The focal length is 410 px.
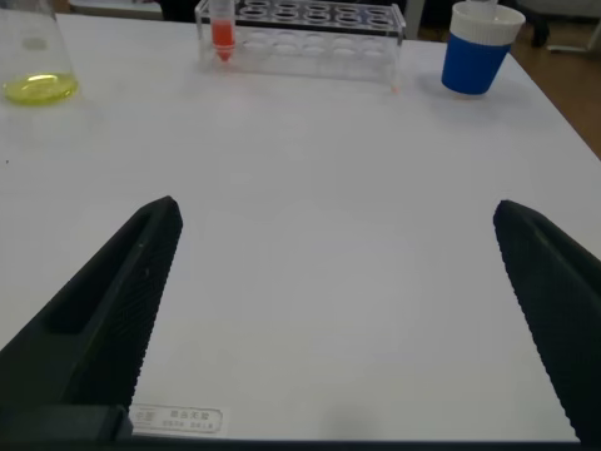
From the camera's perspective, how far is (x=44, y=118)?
1.357 ft

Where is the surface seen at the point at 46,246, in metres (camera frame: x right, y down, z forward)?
(-0.180, 0.015, 0.290)

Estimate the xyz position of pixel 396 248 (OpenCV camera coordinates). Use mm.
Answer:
(72, 18, 306)

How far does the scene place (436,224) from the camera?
1.073ft

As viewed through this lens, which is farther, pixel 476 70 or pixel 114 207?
pixel 476 70

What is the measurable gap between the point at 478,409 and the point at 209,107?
0.38 m

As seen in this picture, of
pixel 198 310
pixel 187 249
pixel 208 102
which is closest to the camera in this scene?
pixel 198 310

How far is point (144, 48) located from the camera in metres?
0.55

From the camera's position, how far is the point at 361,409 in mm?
218

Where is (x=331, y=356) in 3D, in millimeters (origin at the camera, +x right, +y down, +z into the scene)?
(18, 78, 240)

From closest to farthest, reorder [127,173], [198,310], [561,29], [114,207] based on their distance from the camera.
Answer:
[198,310] < [114,207] < [127,173] < [561,29]

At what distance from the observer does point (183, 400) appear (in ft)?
0.71

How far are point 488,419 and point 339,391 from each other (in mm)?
82

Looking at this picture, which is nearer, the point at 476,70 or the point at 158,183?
the point at 158,183

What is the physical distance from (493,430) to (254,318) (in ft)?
0.48

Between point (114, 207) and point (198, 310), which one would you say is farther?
point (114, 207)

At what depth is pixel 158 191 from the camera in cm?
33.9

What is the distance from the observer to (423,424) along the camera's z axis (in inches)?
8.41

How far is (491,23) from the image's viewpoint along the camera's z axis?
0.42m

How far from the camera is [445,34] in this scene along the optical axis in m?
2.84

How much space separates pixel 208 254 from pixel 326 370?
0.12m

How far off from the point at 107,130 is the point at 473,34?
1.302 feet

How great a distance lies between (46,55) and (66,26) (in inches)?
9.11
